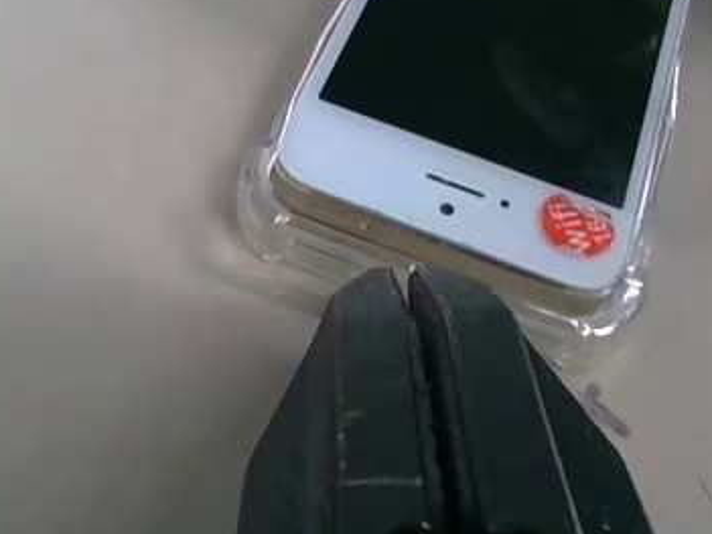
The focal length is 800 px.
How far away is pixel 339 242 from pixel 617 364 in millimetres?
44

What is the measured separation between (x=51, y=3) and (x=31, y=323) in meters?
0.06

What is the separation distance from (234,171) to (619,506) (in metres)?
0.08

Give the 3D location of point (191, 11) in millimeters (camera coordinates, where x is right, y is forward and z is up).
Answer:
(-28, 135, 44)

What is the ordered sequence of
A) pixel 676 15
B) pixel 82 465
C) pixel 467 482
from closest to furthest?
pixel 467 482 → pixel 82 465 → pixel 676 15

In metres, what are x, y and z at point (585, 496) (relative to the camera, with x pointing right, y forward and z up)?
(0.017, 0.061, -0.017)

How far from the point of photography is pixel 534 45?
5.21 inches

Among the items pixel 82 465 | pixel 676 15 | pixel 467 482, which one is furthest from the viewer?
pixel 676 15

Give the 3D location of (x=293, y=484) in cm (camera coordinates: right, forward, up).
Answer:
(-0.5, 6.3, -1.7)

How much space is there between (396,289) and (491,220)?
2.8 cm

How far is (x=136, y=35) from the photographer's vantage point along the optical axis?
13.1 centimetres

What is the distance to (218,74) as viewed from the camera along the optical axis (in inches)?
5.09

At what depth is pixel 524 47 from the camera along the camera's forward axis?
0.13m

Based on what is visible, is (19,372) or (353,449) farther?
(19,372)

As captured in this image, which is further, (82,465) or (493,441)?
(82,465)

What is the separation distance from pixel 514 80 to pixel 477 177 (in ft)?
0.07

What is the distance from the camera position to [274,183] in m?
0.12

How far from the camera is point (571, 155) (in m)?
0.12

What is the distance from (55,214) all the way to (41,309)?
1.5 cm

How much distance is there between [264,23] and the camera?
0.14 m

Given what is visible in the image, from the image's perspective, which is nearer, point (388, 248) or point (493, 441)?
point (493, 441)

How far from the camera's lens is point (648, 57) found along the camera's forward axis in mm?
135

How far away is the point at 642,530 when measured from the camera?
0.06m
